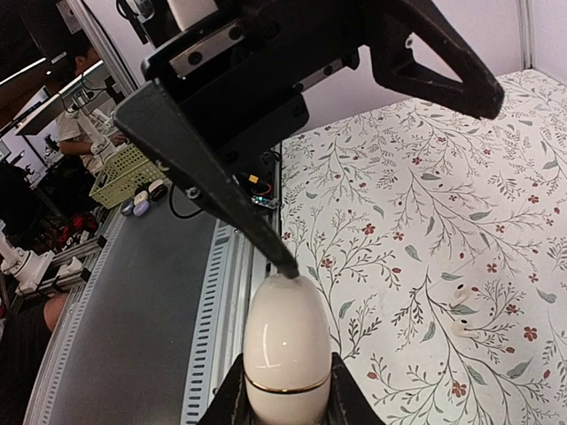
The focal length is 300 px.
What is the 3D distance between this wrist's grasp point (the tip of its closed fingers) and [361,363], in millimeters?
233

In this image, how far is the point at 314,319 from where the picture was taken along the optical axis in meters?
0.073

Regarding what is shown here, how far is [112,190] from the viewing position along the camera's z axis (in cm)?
82.6

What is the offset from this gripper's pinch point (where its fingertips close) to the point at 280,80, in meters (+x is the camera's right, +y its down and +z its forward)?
(-0.003, -0.114, 0.041)

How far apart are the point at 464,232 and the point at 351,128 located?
363 mm

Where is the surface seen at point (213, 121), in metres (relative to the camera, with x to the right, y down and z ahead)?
(-0.033, -0.041, 0.132)

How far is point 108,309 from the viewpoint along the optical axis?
509 mm

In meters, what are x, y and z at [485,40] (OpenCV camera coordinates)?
(0.509, -0.431, 0.562)

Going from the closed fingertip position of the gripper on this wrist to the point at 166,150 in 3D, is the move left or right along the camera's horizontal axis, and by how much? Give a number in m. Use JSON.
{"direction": "left", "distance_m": 0.037}

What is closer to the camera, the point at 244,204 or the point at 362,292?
the point at 244,204

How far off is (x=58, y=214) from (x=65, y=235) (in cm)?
222.2

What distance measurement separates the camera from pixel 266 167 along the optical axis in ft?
1.951

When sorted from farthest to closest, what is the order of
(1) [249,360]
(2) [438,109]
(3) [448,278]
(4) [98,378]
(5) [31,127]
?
(5) [31,127] → (2) [438,109] → (4) [98,378] → (3) [448,278] → (1) [249,360]

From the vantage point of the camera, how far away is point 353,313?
33.2cm

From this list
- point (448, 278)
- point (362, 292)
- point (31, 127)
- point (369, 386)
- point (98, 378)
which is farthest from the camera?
point (31, 127)

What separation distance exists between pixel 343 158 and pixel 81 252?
0.736 metres

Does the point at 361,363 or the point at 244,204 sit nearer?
the point at 244,204

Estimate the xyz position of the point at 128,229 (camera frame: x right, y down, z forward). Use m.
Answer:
(-0.403, 0.049, 0.706)

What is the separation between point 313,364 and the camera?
0.200ft

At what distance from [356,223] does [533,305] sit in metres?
0.266

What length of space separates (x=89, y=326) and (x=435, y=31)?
26.60 inches

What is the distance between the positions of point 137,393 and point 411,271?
1.359ft

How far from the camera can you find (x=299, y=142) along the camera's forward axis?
2.187 ft

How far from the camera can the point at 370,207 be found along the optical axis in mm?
441

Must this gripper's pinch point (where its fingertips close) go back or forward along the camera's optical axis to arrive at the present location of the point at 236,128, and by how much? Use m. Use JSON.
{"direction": "forward", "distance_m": 0.044}

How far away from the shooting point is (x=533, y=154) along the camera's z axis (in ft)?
1.214

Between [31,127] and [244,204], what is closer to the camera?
[244,204]
